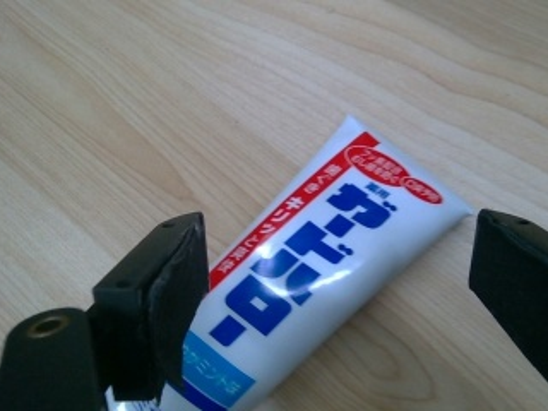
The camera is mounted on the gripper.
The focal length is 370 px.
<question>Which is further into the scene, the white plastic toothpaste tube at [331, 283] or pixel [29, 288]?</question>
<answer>pixel [29, 288]</answer>
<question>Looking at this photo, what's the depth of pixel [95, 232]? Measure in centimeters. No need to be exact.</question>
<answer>16 centimeters</answer>
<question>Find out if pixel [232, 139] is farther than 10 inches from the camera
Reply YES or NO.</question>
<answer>NO</answer>
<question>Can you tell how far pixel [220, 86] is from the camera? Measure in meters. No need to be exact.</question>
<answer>0.18 meters</answer>
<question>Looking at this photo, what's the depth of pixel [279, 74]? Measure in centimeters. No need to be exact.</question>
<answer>17 centimeters</answer>
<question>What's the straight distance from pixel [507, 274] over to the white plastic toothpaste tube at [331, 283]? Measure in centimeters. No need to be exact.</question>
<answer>6 centimeters</answer>
